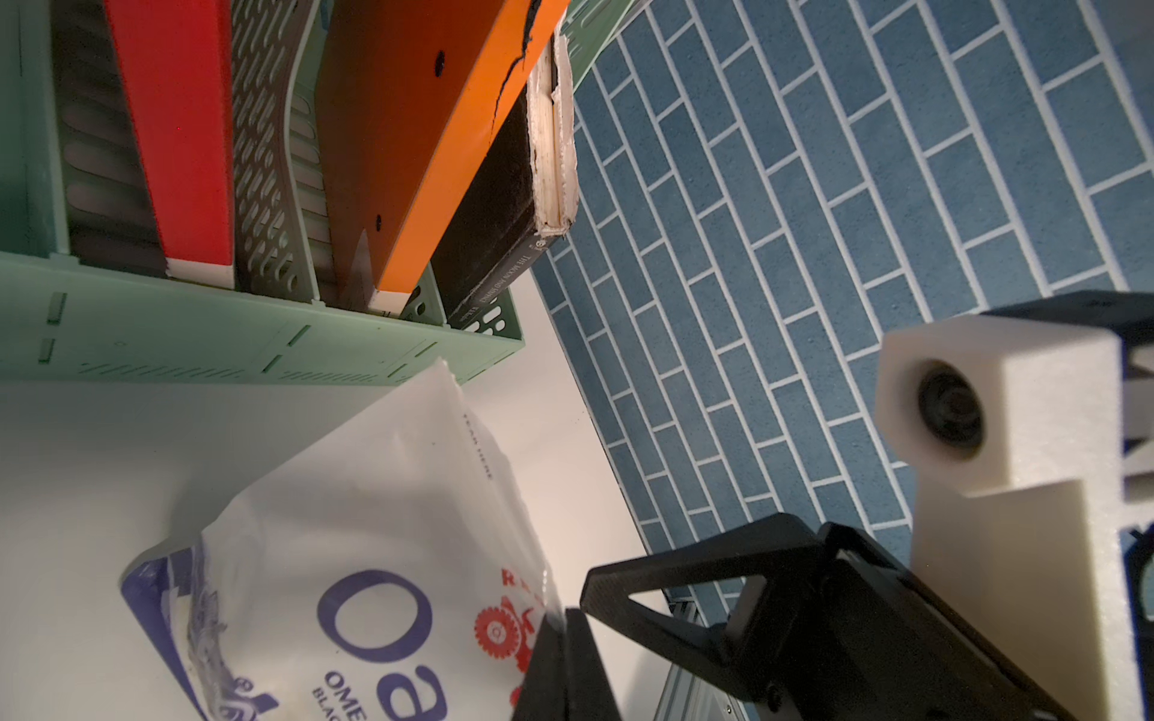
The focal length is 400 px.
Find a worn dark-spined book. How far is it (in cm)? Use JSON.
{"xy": [518, 206], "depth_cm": 18.4}
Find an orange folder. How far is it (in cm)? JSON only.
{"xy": [427, 68], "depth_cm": 15.7}
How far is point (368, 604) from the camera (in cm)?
11.9
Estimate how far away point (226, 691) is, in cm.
12.9
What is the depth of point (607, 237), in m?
0.55
